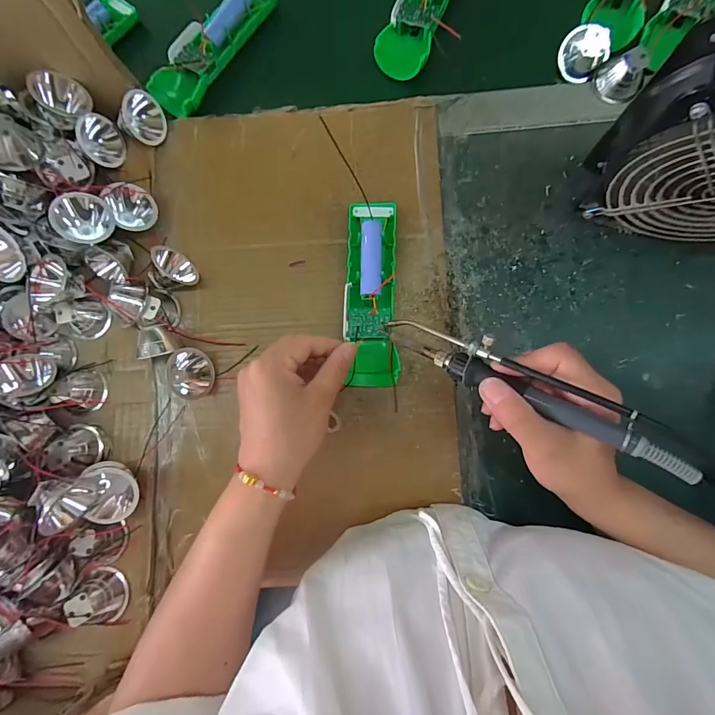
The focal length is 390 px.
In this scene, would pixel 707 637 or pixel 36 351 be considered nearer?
pixel 707 637

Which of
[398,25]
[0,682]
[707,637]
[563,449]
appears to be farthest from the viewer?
[398,25]

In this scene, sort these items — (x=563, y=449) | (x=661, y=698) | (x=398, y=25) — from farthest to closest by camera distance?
(x=398, y=25) → (x=563, y=449) → (x=661, y=698)

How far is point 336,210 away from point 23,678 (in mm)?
447

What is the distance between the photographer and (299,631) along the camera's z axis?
20.9 centimetres

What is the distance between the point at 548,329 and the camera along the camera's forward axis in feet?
1.13

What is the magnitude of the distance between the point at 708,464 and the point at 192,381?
43.7 cm

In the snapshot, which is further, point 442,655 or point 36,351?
point 36,351

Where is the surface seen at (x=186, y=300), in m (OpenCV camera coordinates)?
(-0.158, -0.052, 0.359)

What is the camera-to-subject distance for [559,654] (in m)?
0.17

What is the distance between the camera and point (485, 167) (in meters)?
0.35

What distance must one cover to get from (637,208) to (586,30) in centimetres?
15.9

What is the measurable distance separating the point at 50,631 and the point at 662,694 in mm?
402

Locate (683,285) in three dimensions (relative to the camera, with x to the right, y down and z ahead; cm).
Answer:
(28.0, -6.2, 33.3)

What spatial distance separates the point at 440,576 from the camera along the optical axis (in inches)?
8.61

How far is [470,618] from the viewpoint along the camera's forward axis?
19.6cm

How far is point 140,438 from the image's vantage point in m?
0.34

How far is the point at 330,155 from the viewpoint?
0.36 meters

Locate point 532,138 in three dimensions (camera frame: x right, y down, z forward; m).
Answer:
(0.159, -0.199, 0.352)

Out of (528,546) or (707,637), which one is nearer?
(707,637)

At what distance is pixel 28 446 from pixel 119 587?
0.433 feet

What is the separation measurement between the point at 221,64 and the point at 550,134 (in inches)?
12.36

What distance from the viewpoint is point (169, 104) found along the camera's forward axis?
38.2 centimetres
